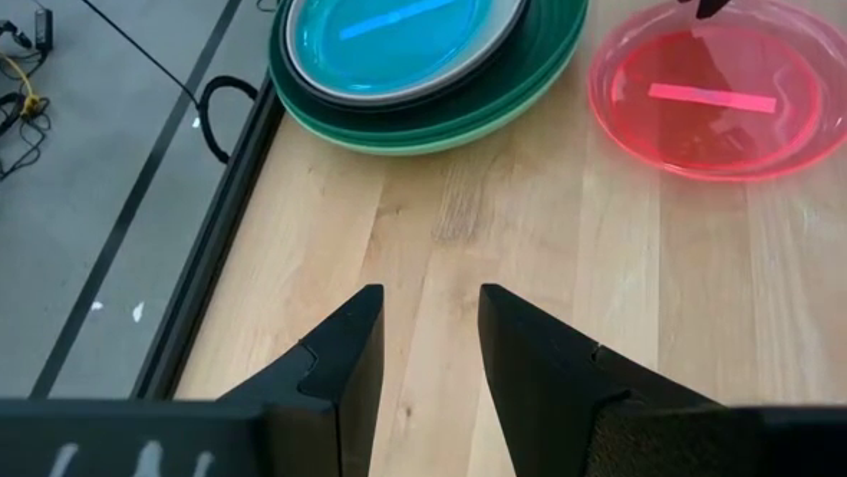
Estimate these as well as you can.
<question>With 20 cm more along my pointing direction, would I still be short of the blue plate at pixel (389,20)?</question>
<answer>yes</answer>
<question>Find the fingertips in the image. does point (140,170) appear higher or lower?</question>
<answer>higher</answer>
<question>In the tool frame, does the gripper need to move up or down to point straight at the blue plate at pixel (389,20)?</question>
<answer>up</answer>
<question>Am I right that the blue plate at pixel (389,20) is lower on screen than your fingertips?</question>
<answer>no</answer>
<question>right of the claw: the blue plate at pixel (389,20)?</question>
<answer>no</answer>
